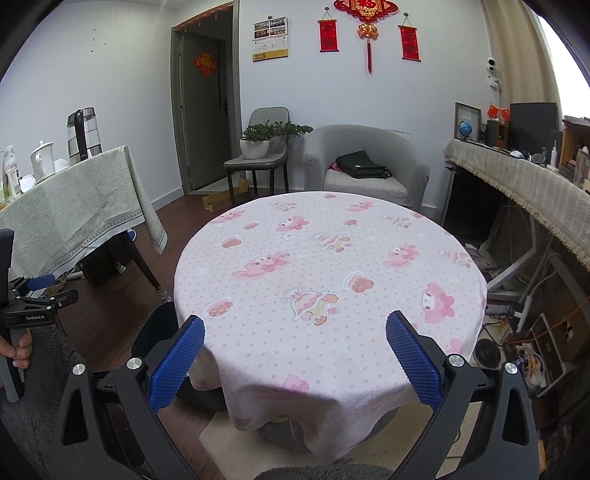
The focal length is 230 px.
### Let me know the depth of pixel [347, 435]. [centimeters] A rough figure will do.
17 cm

### What's the distance to pixel [218, 400] from the camera position, in centimeters? A rough figure will do.
50 cm

### Say which is more distant from the camera: pixel [196, 127] or pixel [440, 222].
pixel [196, 127]

